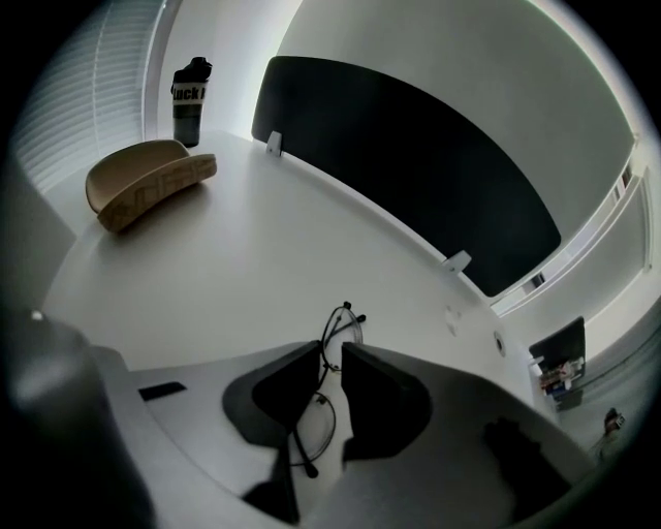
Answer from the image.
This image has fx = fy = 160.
1. What depth would a depth sensor at the camera report for the table near 258,259? Roughly is fine.
15 cm.
2. distance camera the point at 314,276
Roughly is fine.
17 cm.
3. From the camera, how far is the point at 372,254? Roughly is fine.
23 cm.
